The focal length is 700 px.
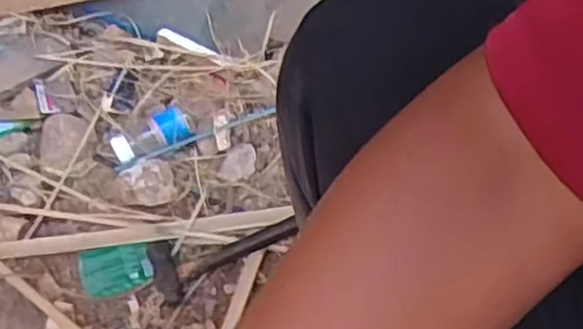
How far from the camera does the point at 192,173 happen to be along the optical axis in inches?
34.22

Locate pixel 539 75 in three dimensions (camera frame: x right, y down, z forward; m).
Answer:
(0.097, -0.035, 0.265)

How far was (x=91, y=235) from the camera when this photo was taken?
0.824 metres

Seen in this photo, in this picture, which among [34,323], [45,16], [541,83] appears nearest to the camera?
[541,83]

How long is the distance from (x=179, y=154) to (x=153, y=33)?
0.184 meters

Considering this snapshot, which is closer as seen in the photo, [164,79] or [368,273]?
[368,273]

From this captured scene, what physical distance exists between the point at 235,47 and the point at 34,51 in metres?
0.245

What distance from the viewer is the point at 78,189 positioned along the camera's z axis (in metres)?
0.854

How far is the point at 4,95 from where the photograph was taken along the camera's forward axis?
0.906m

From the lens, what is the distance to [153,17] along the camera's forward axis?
0.938 m

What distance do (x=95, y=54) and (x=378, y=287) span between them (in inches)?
28.90

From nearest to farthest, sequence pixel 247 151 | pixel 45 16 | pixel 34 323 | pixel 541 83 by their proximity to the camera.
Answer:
1. pixel 541 83
2. pixel 34 323
3. pixel 247 151
4. pixel 45 16

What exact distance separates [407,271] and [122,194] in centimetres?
60.5

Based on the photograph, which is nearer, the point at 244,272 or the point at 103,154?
the point at 244,272

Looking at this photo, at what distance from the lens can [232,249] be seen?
78.9 centimetres

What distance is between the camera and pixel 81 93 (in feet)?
2.972

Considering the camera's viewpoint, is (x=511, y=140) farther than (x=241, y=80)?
No

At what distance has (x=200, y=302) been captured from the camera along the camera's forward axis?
0.780 meters

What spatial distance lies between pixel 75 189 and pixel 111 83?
147mm

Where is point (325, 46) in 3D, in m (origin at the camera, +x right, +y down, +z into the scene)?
(0.019, -0.063, 0.379)

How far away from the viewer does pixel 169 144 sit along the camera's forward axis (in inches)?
33.95

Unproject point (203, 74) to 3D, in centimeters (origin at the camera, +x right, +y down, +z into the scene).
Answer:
(-11.1, -11.6, 92.4)

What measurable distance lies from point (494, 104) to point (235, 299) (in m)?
0.552
